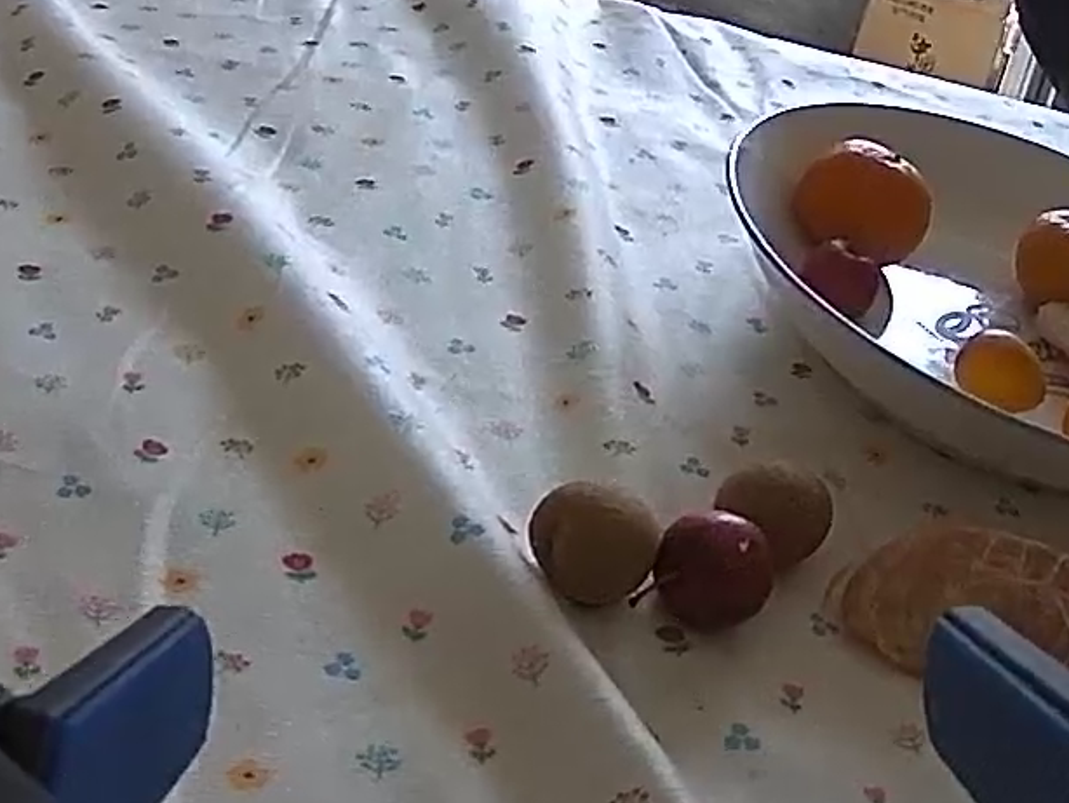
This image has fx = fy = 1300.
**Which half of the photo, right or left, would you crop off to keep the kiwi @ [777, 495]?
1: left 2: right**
1

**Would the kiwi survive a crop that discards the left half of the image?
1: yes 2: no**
1

